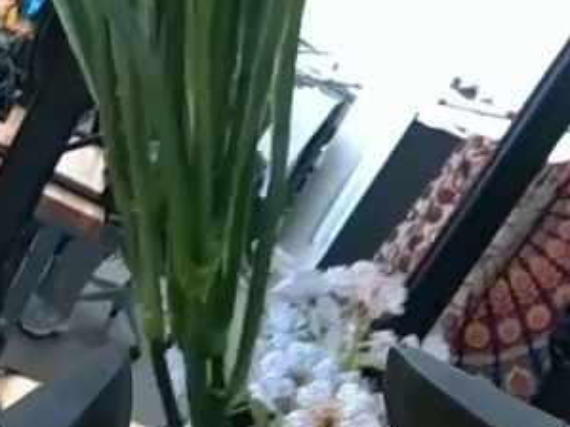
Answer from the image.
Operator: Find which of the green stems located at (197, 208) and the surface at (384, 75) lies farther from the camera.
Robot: The surface at (384, 75), it's more distant.
